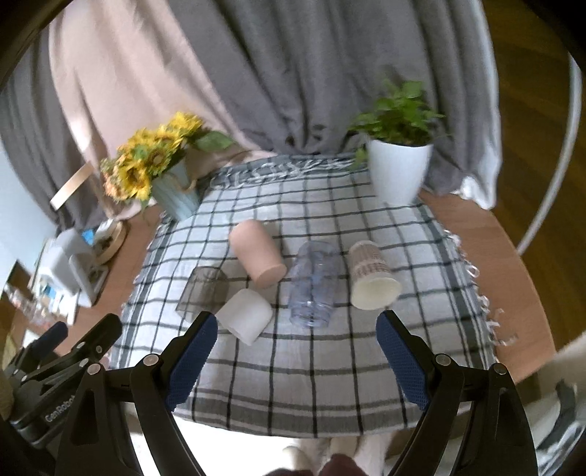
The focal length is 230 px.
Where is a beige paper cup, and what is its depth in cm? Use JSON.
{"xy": [375, 288], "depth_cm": 28.9}
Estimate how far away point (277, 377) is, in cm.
27.6
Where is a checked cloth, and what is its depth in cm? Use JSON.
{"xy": [302, 382], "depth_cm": 26.6}
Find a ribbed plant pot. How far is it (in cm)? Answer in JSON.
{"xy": [174, 190], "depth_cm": 48.1}
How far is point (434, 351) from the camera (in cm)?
25.4
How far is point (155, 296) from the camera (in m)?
0.40
